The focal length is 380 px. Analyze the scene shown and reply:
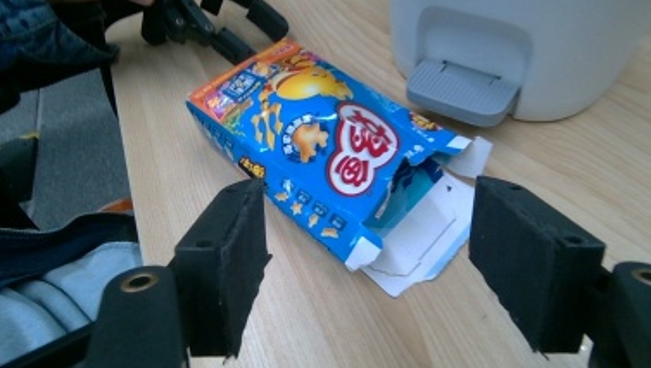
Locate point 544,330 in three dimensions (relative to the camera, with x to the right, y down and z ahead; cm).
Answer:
(4.3, 2.9, 7.3)

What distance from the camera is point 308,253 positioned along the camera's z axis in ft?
0.741

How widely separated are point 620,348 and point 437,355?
13.2cm

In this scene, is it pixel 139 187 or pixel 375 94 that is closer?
pixel 375 94

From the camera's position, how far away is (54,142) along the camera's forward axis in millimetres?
1334

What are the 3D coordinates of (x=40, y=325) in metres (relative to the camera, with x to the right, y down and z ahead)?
(-0.181, 0.090, 0.244)

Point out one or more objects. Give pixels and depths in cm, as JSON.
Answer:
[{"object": "box", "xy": [316, 142], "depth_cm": 21.3}]

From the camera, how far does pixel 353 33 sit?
352 mm

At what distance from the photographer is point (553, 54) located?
205 millimetres

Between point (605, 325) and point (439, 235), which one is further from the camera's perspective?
point (439, 235)

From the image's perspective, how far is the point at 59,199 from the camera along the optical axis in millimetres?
1170

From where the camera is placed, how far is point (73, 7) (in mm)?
310

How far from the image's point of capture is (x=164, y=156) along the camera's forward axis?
0.293 metres

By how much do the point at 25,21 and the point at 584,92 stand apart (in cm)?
40.5

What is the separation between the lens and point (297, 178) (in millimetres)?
214

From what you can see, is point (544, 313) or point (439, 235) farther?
point (439, 235)

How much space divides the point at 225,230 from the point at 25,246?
0.327 meters

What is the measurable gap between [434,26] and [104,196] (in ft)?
3.877
